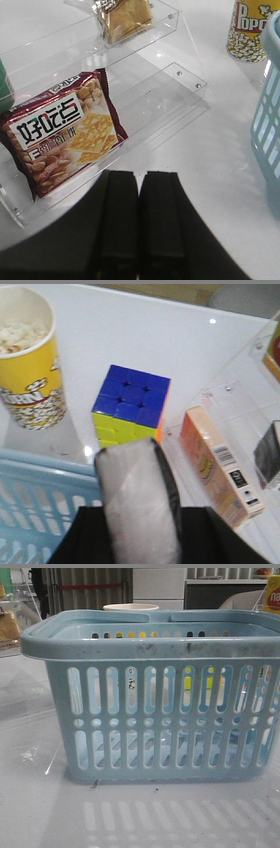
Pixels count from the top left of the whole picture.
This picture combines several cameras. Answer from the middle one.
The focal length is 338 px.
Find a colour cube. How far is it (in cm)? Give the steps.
Location: (128, 404)
Edge pixels: (94, 403), (162, 415)
Apparent size = √((162 - 94)² + (415 - 403)²) = 69 px
Actual size ≈ 9.0 cm
Depth = focal length × actual size / apparent size = 338 × 9.0 / 69 = 44.1 cm
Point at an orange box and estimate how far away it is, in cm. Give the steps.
Location: (220, 463)
Edge pixels: (184, 418), (246, 519)
Apparent size = √((246 - 184)² + (519 - 418)²) = 119 px
Actual size ≈ 15.5 cm
Depth = focal length × actual size / apparent size = 338 × 15.5 / 119 = 44.0 cm
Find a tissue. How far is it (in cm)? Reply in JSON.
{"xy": [135, 483], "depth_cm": 10.0}
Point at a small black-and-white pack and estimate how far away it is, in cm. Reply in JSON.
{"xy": [279, 455], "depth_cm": 36.1}
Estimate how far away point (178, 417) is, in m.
0.542
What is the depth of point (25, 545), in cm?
42.9
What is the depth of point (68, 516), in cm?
35.7
